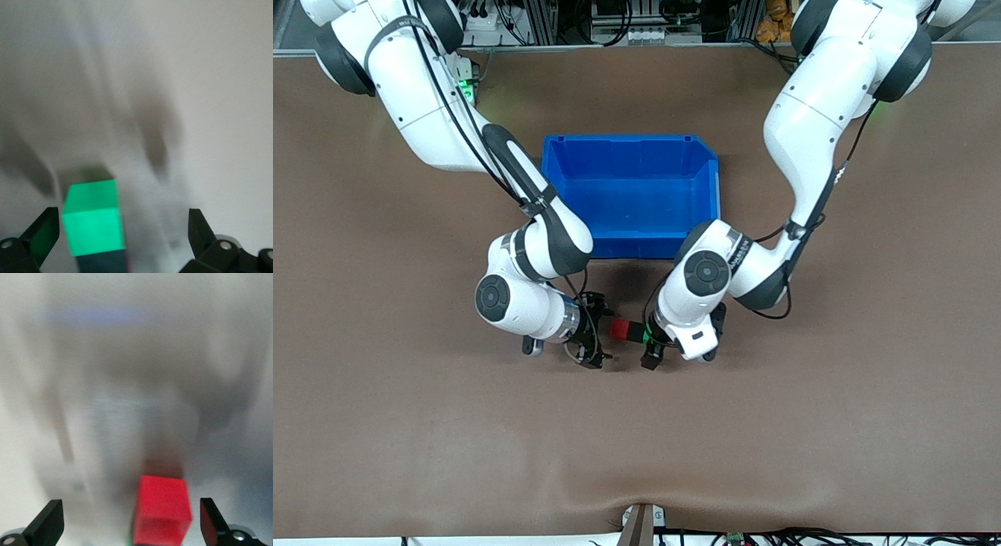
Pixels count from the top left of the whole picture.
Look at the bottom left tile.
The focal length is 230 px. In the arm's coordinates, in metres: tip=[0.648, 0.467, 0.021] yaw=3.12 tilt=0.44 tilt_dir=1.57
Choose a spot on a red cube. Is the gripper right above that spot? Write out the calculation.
Red cube: pixel (161, 511)
Going straight down, the gripper lands at: (133, 471)
Offset right in the image: about 0.020 m
Offset up in the image: about -0.004 m
Image right, in the arm's axes = (cos(yaw), sin(yaw)) = (cos(3.12), sin(3.12)) = (-1.000, 0.022)
Image up, in the arm's axes = (-sin(yaw), cos(yaw)) = (-0.022, -1.000)
Move = offset right * image right + offset up * image up = 0.020 * (-1.000, 0.022) + (-0.004) * (-0.022, -1.000) = (-0.020, 0.004) m
Target = tip + move = (0.648, 0.467) + (-0.020, 0.004) = (0.628, 0.471) m
Length of the move = sqrt((-0.020)^2 + 0.004^2) = 0.02040 m
Lined up (within 0.02 m)? 0.02040 >= 0.02, so no
